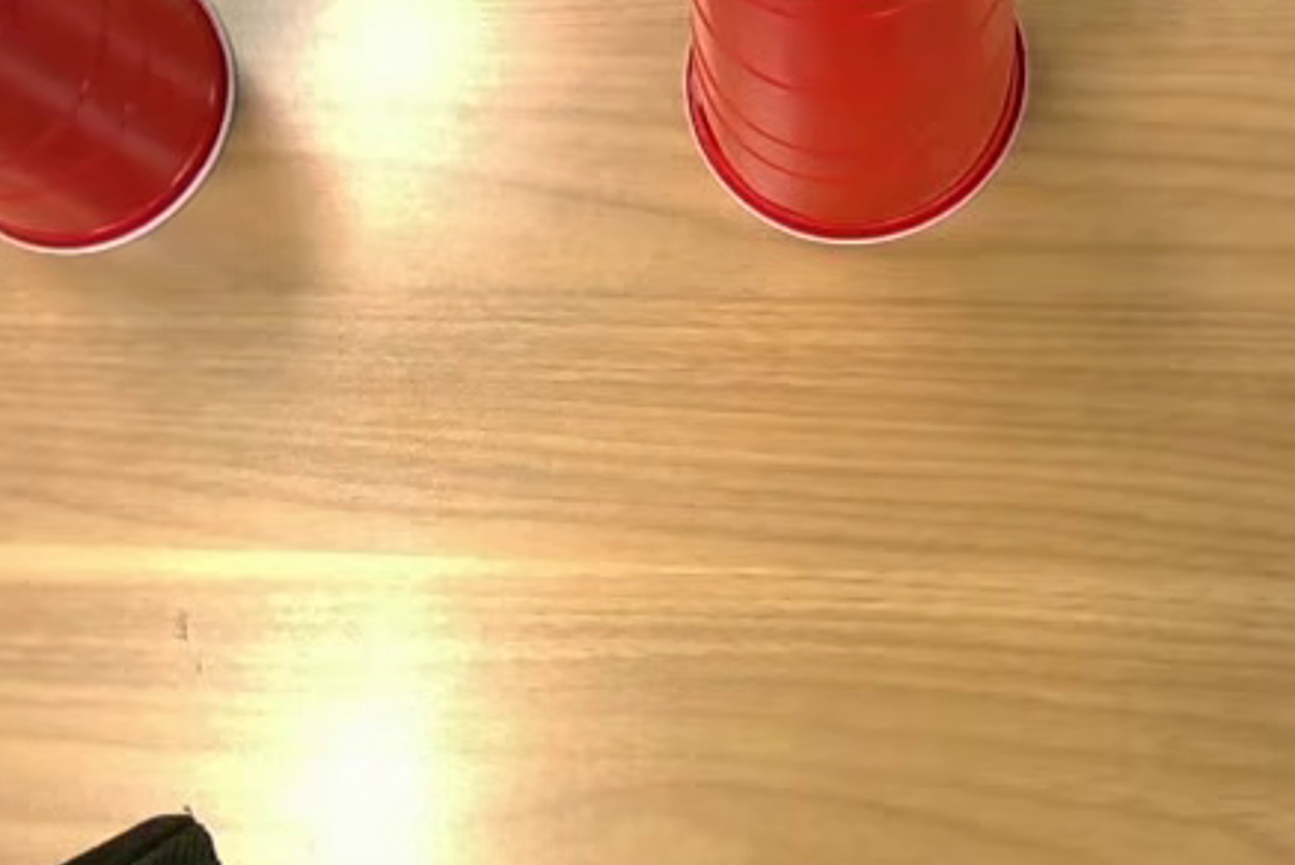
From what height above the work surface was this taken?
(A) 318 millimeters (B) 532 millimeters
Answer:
A
